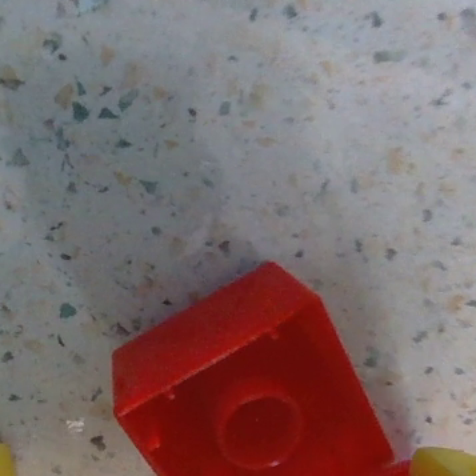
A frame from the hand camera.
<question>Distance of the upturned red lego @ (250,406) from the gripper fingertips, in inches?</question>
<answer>My estimate: 1.0 inches.</answer>
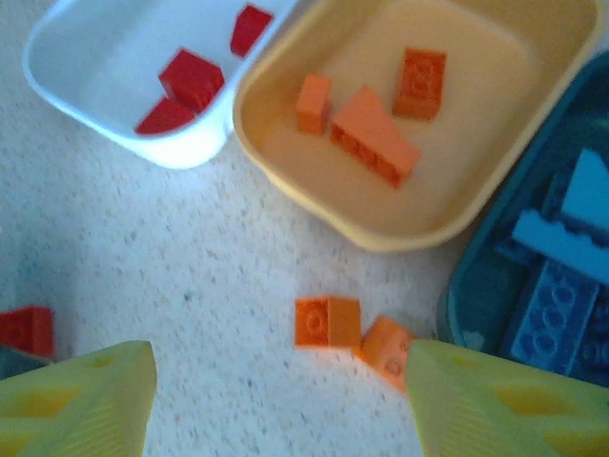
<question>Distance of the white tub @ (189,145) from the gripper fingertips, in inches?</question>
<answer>My estimate: 8.2 inches.</answer>
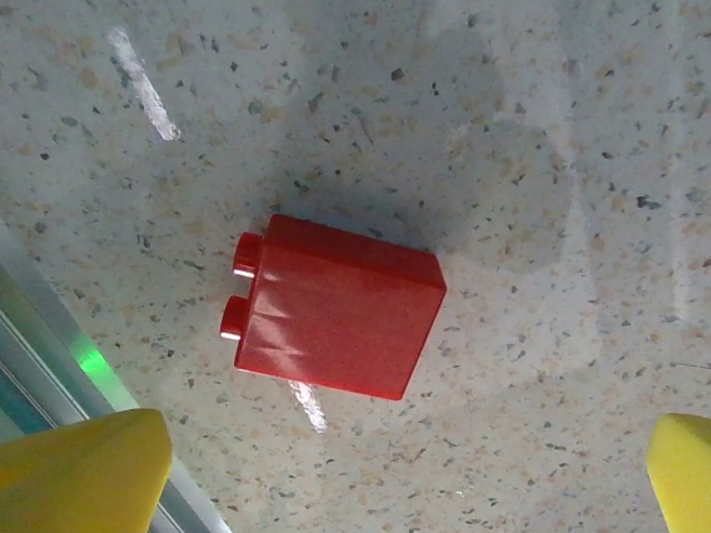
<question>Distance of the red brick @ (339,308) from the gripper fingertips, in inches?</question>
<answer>My estimate: 1.1 inches.</answer>
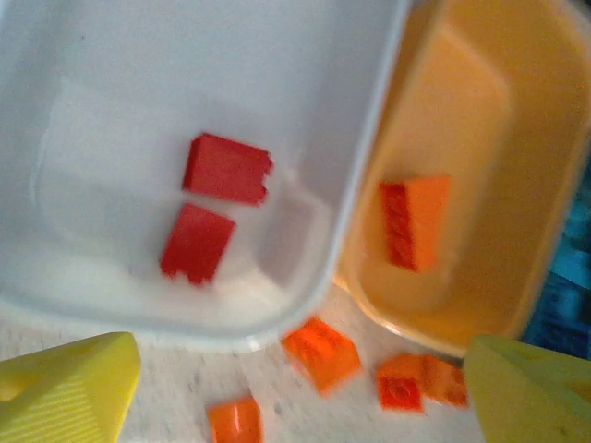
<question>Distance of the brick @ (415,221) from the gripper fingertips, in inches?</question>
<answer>My estimate: 6.7 inches.</answer>
